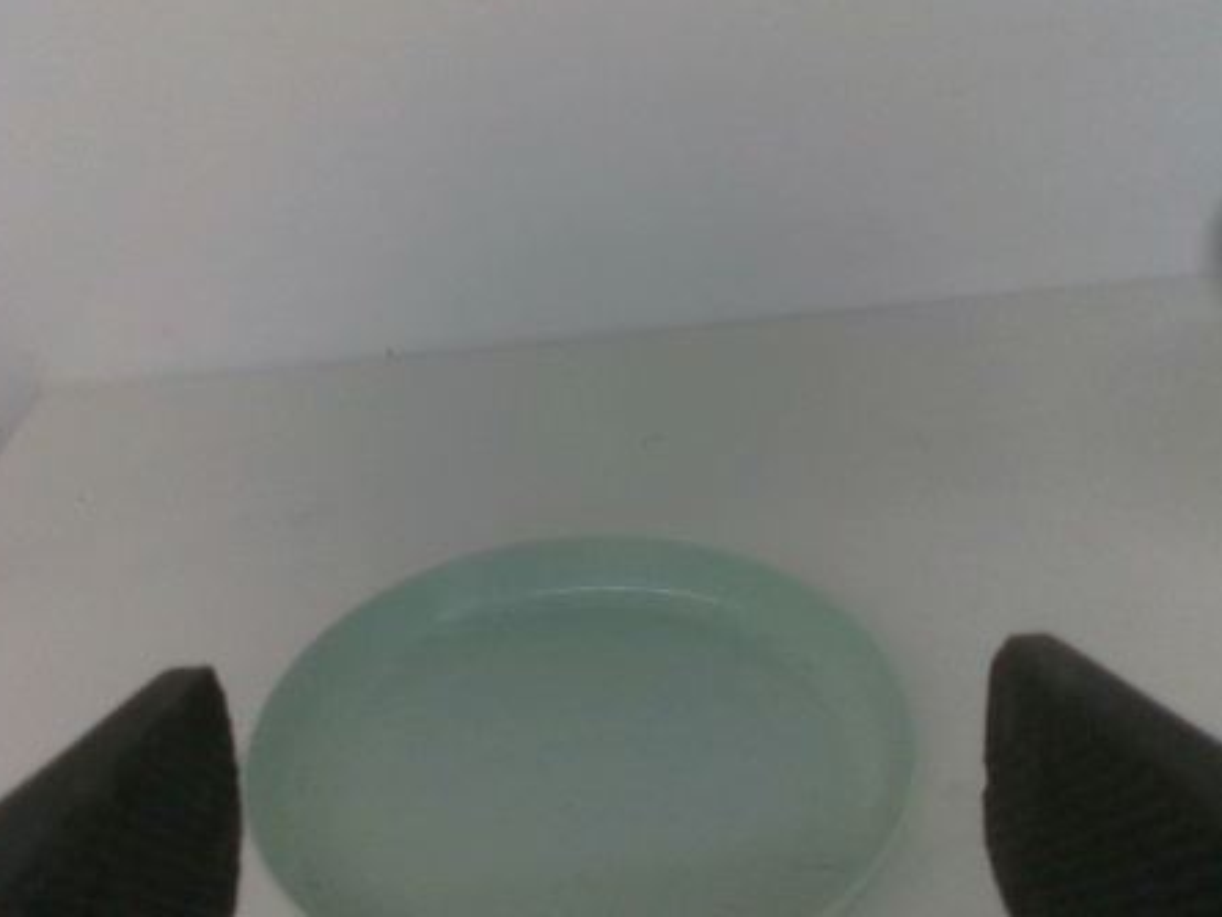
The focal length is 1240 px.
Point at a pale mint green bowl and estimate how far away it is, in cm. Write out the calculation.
Location: (590, 728)
Edges: (257, 726), (906, 726)
Size in the image = 906 - 257 = 649 px
Actual size ≈ 18.6 cm
Distance from the camera = focal length * actual size / size in the image = 1240 * 18.6 / 649 = 35.5 cm
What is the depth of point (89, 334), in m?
0.637
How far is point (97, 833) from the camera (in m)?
0.088
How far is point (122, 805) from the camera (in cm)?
9.2
